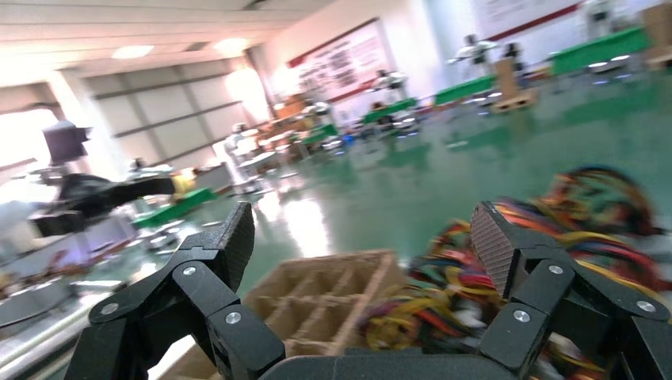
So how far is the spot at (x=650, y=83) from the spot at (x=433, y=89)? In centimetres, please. Taking depth into account, the spot at (x=650, y=83) and the spot at (x=433, y=89) are 376.1 cm apart.
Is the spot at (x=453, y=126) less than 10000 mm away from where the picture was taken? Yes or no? yes
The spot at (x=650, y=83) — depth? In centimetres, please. In camera coordinates, the spot at (x=650, y=83) has a depth of 465.1 cm.
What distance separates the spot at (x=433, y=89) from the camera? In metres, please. The camera is separated from the spot at (x=433, y=89) by 7.631 m.
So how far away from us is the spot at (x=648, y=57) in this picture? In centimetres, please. Relative to the camera, the spot at (x=648, y=57) sits at a depth of 501.8 cm.
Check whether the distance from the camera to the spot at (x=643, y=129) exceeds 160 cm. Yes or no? yes
